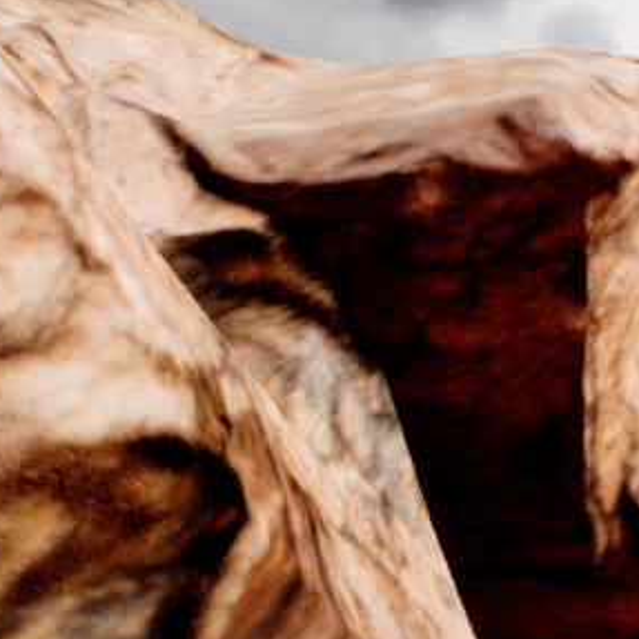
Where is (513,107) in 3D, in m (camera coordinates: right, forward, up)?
(1.74, 6.23, 1.90)

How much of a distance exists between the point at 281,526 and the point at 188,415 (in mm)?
998

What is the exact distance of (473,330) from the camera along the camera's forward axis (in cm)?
651

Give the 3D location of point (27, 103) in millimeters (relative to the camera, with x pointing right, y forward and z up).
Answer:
(-1767, 4431, 1326)

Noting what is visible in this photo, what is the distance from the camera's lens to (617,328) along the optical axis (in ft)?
22.8

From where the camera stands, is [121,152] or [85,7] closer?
[121,152]

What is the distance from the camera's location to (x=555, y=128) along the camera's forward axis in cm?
607

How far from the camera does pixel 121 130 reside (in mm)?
6739

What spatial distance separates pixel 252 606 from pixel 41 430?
1.56m

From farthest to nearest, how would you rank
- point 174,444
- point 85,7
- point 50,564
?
point 85,7 > point 174,444 > point 50,564

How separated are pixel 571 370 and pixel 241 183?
3554 millimetres

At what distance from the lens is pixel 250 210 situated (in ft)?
21.4

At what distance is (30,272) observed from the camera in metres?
3.72

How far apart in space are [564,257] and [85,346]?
4191 millimetres

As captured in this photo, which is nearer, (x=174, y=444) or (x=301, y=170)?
(x=174, y=444)

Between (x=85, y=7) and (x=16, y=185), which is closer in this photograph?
(x=16, y=185)

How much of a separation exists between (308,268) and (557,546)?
13.3 ft

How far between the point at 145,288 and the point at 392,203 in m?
2.69

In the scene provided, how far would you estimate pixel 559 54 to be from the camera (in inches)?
299

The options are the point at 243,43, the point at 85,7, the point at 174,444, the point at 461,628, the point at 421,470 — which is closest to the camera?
the point at 174,444

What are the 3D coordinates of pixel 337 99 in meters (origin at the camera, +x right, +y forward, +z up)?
(0.23, 8.25, 2.58)

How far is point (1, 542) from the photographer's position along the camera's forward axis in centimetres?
327

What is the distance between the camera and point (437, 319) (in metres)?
6.52
